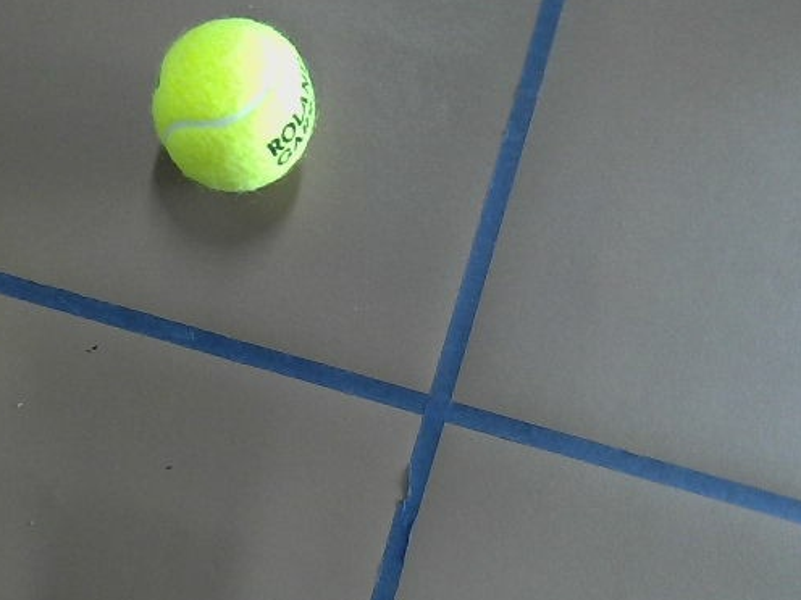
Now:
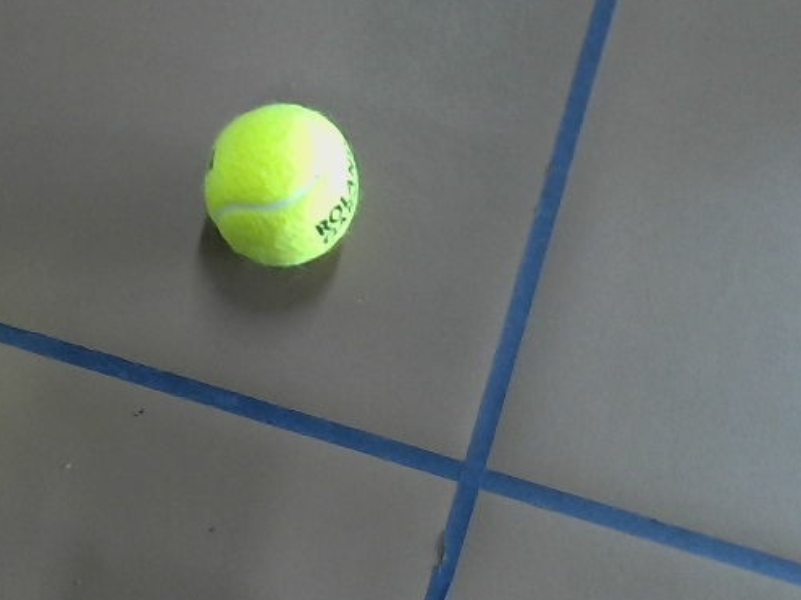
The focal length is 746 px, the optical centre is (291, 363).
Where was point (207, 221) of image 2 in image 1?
[159, 147]
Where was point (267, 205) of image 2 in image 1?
[214, 122]
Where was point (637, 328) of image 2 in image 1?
[608, 254]
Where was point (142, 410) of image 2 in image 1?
[97, 346]
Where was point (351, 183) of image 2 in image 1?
[305, 100]
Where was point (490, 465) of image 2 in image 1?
[455, 398]
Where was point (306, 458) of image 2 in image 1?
[266, 394]
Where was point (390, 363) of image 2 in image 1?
[352, 295]
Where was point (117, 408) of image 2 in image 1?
[70, 345]
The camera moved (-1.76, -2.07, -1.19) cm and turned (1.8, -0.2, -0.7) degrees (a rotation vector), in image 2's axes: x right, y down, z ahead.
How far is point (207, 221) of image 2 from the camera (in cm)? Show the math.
In image 1: (159, 147)
Lens distortion: small
Corrected for the turn = (159, 147) rotated by (-1.8, 0.2, 0.7) degrees = (165, 171)
Shift in y = 171 - 221 = -50 px
Pixels from centre = 171 - 363 = -192 px
Depth = (focal length * move down - pixels from centre * move ahead) / shift = (746 * (-2.07) - (-192) * (-1.19)) / (-50) = (-1544.22 - 228.48) / (-50) = -1772.7 / (-50) = 35.5 cm
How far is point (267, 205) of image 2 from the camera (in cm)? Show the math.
In image 1: (214, 122)
Lens distortion: small
Corrected for the turn = (214, 122) rotated by (-1.8, 0.2, 0.7) degrees = (220, 147)
Shift in y = 147 - 205 = -58 px
Pixels from centre = 147 - 363 = -216 px
Depth = (focal length * move down - pixels from centre * move ahead) / shift = (746 * (-2.07) - (-216) * (-1.19)) / (-58) = (-1544.22 - 257.04) / (-58) = -1801.26 / (-58) = 31.1 cm
